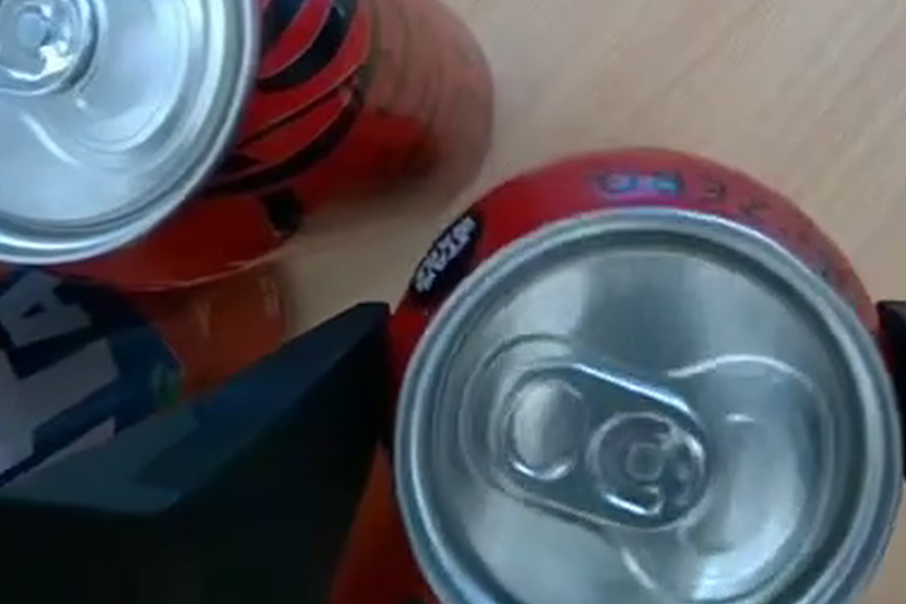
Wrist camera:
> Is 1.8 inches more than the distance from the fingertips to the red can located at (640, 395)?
yes
